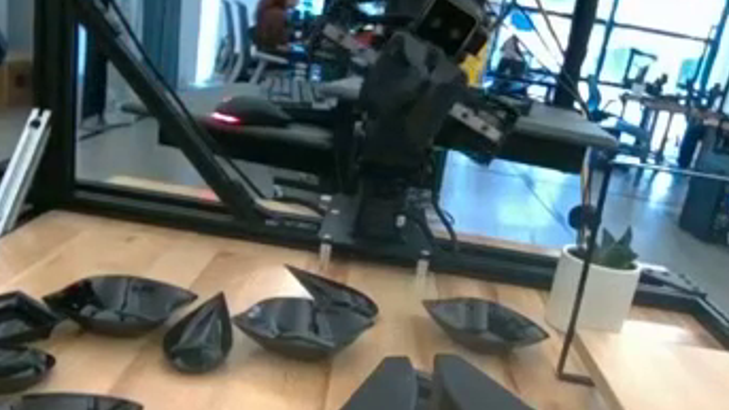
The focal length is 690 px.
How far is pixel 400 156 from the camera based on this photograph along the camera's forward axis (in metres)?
0.730

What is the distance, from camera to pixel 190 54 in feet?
15.675

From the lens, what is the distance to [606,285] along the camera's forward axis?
630 mm

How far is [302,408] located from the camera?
17.71 inches

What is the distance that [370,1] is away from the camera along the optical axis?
0.600m

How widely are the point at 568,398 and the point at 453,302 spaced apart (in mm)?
139

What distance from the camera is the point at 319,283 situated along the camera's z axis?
623 millimetres

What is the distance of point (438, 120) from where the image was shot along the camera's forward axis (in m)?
0.583

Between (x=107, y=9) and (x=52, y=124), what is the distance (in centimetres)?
13.4

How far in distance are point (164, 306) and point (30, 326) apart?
0.093 meters

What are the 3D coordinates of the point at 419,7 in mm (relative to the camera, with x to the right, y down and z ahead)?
(50, -178, 646)

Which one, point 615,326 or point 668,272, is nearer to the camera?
point 615,326

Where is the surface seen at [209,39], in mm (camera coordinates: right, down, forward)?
(-1050, -1110, 4789)

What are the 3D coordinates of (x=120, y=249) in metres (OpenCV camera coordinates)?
(-0.239, 0.044, 0.674)

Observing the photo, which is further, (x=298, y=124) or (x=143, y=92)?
(x=298, y=124)

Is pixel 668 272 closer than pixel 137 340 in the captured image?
No

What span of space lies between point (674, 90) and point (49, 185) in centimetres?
437.8

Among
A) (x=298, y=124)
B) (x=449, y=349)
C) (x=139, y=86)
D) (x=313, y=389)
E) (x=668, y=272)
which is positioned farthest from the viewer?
(x=298, y=124)

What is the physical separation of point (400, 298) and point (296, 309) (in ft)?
0.515

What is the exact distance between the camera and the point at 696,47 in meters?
4.368

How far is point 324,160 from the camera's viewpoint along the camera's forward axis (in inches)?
43.74

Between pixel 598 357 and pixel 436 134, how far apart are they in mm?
232

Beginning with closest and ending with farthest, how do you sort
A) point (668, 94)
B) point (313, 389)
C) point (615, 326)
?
point (313, 389), point (615, 326), point (668, 94)
